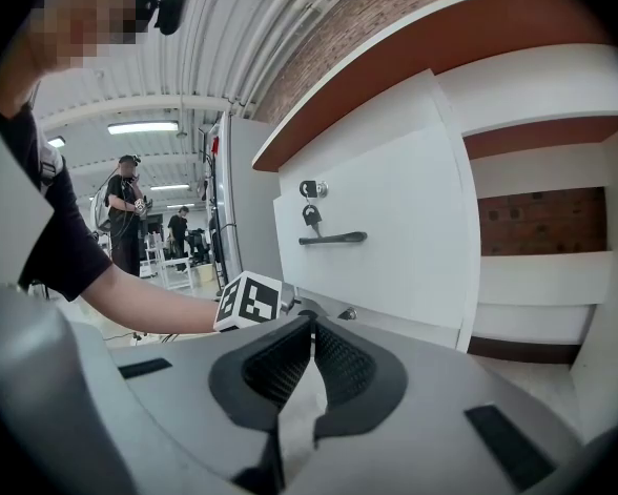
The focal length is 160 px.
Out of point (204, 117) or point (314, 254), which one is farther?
point (204, 117)

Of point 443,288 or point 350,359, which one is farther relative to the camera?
point 443,288

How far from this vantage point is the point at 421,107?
0.098m

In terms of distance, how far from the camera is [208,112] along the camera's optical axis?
6.731ft

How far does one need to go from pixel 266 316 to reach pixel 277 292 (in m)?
0.043

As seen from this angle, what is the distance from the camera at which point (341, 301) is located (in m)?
0.210

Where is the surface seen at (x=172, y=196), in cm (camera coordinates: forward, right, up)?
(357.2, -384.2, 139.7)

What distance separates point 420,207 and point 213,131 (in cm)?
166.5

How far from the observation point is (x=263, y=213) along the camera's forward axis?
3.662 feet

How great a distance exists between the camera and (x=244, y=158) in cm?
101.1

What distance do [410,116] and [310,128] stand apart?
0.144m

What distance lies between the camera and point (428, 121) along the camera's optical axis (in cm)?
9.9

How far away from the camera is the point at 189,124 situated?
83.81 inches

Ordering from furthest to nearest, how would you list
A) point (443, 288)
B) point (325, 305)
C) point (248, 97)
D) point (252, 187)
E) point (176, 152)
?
point (176, 152), point (248, 97), point (252, 187), point (325, 305), point (443, 288)

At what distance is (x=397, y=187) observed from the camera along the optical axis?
127 mm

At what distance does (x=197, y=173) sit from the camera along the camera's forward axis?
3.739m

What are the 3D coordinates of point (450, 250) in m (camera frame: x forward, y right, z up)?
(0.101, 0.112, -0.004)

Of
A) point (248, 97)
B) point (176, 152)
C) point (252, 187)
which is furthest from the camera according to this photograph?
point (176, 152)

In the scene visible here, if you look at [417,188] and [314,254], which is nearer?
[417,188]

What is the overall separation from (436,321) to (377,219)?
0.113 meters

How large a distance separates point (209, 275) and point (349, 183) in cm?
295.1

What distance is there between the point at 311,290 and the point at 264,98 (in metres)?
2.700

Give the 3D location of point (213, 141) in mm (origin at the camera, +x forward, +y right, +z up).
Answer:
(1068, -810, 881)
